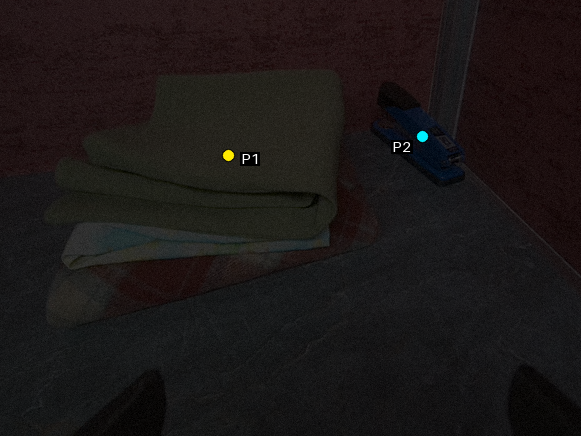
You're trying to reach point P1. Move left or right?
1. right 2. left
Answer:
2. left
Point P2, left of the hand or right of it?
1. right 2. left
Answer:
1. right
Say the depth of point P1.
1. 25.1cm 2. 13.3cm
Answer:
1. 25.1cm
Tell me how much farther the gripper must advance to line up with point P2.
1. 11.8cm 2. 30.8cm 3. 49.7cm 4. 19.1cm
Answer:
2. 30.8cm
